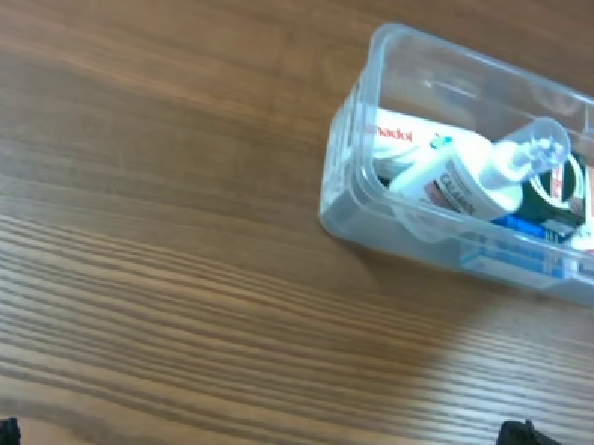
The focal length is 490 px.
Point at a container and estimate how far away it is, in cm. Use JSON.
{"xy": [428, 80], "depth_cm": 36.3}
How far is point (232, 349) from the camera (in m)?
0.346
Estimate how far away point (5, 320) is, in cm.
31.1
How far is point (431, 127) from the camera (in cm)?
39.5
